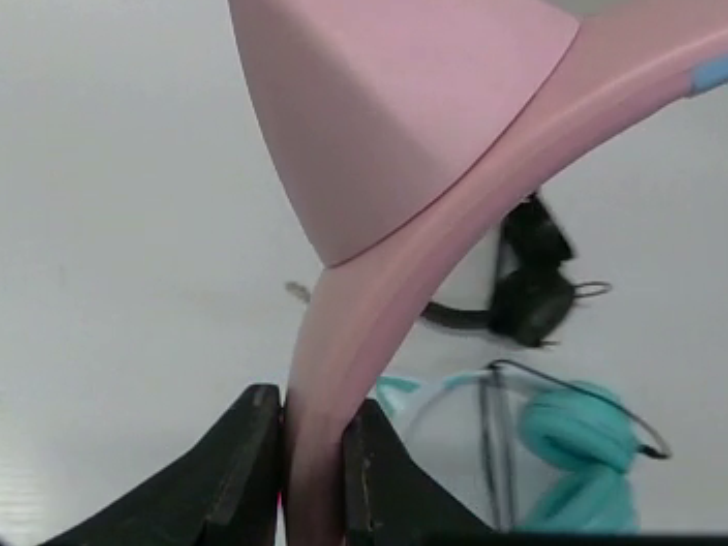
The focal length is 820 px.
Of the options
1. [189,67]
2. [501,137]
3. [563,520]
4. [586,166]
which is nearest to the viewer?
[501,137]

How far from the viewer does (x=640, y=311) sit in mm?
751

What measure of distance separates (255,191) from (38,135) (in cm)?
16.1

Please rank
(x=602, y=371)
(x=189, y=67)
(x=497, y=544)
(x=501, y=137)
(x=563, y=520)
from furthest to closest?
(x=602, y=371) > (x=189, y=67) > (x=563, y=520) > (x=501, y=137) > (x=497, y=544)

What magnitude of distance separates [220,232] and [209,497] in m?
0.523

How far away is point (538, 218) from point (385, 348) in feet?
1.856

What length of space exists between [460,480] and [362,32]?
0.545m

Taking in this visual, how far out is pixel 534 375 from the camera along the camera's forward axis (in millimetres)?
629

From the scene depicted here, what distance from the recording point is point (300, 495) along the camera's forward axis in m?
0.128

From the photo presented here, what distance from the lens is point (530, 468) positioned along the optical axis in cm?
64.1

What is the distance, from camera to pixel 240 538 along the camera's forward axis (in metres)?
0.082

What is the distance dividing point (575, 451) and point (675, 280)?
0.816ft

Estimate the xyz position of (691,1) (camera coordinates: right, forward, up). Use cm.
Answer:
(4.2, 10.8, 3.5)

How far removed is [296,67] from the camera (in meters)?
0.113

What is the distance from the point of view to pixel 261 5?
0.114m

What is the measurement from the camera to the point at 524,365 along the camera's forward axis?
0.680m

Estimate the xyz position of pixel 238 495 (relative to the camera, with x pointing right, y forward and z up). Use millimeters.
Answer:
(-15, 95, -26)

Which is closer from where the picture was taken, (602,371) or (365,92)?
(365,92)

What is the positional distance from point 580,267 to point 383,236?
0.652 metres

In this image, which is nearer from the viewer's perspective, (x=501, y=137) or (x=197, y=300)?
(x=501, y=137)

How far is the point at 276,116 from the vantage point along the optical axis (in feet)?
0.394

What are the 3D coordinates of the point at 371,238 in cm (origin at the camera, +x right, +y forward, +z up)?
(0.1, 11.5, 0.5)

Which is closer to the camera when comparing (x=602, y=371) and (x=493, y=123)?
(x=493, y=123)
